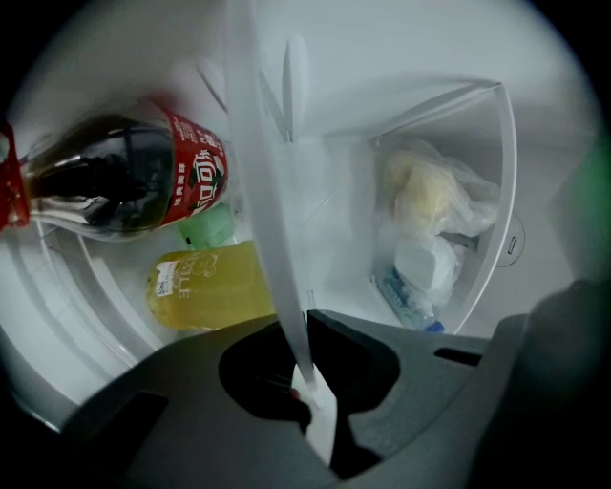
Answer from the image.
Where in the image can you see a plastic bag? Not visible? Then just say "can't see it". [433, 196]
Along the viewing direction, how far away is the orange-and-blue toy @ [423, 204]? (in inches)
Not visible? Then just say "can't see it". can't see it
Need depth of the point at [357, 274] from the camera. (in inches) Looks like 16.2 inches.
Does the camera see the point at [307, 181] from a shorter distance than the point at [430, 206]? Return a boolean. false
